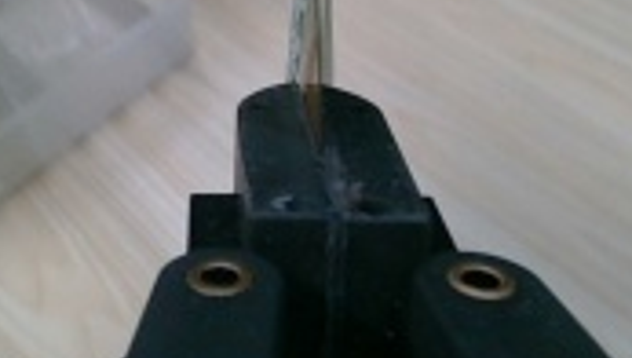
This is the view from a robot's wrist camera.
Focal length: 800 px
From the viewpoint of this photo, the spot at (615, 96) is 39.3 cm away.
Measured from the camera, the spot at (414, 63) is 40.9 cm away.
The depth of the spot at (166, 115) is 39.7 cm.
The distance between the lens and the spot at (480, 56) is 41.1 cm.
